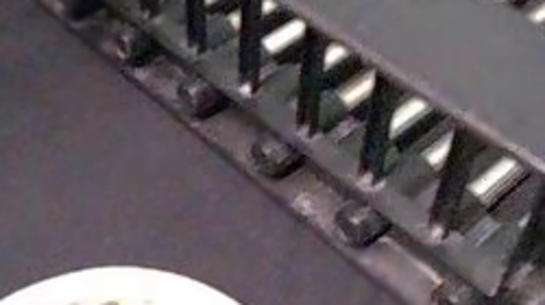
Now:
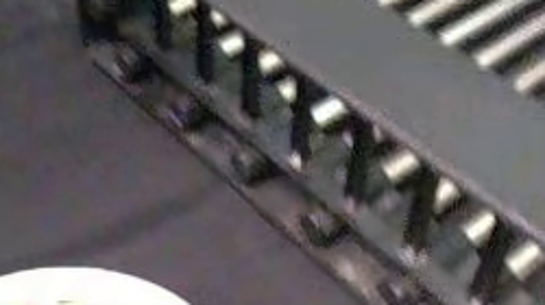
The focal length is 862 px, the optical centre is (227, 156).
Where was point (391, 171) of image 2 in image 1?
[346, 97]
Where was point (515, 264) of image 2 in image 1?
[479, 189]
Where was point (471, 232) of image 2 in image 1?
[432, 158]
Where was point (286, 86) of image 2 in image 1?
[235, 16]
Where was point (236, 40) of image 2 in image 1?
out of view
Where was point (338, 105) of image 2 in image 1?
[293, 33]
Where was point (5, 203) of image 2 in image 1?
out of view
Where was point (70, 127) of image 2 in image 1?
[11, 66]
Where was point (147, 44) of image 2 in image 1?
out of view
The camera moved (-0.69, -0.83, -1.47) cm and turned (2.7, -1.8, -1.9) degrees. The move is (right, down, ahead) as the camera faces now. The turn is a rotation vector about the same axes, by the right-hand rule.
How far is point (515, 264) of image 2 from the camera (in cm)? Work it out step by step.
Match in image 1: (479, 189)
Lens distortion: small
Without the rotation = (479, 189) rotated by (-2.7, 1.8, 1.9) degrees = (508, 239)
Shift in y = 239 − 264 = -25 px
Pixels from centre = 239 − 156 = 83 px
Depth = (focal length × move down − pixels from centre × move ahead) / shift = (862 × (-0.83) − 83 × (-1.47)) / (-25) = (-715.46 − (-122.01)) / (-25) = -593.45 / (-25) = 23.7 cm
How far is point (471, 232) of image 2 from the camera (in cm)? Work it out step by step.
Match in image 1: (432, 158)
Lens distortion: small
Without the rotation = (432, 158) rotated by (-2.7, 1.8, 1.9) degrees = (460, 206)
Shift in y = 206 − 232 = -26 px
Pixels from centre = 206 − 156 = 50 px
Depth = (focal length × move down − pixels from centre × move ahead) / shift = (862 × (-0.83) − 50 × (-1.47)) / (-26) = (-715.46 − (-73.5)) / (-26) = -641.96 / (-26) = 24.7 cm
